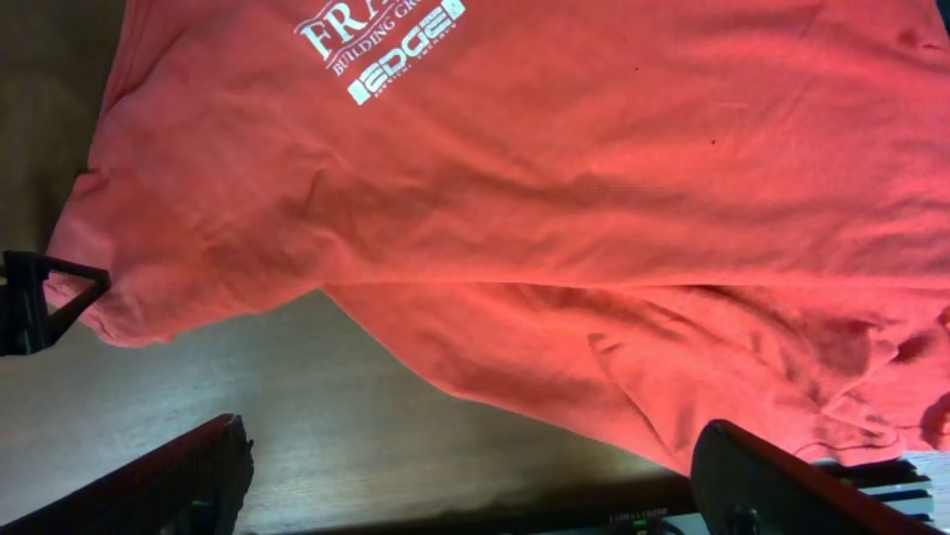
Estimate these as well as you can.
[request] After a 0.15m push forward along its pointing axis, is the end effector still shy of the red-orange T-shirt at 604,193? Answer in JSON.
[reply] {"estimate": true}
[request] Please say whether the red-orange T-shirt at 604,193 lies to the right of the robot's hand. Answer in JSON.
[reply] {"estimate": true}
